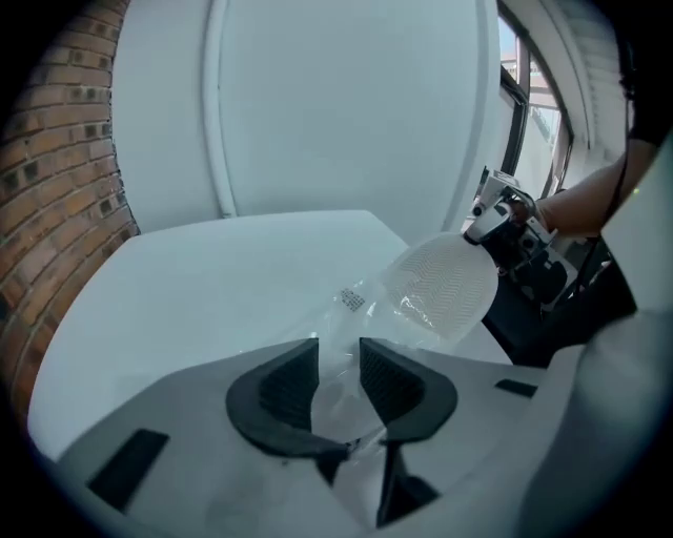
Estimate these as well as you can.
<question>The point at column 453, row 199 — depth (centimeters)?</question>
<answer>Around 60.3 cm.</answer>
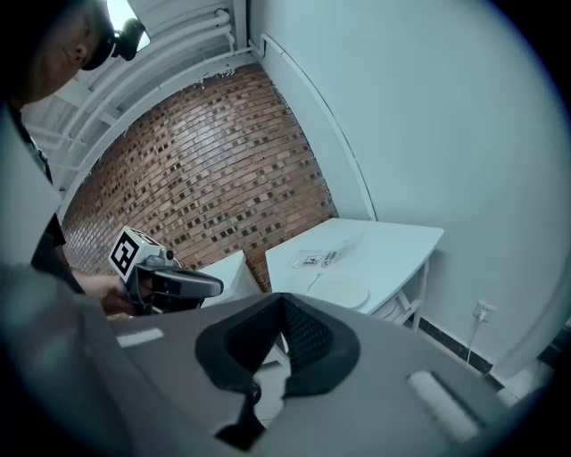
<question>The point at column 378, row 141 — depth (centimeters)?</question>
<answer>Around 47.0 cm.</answer>
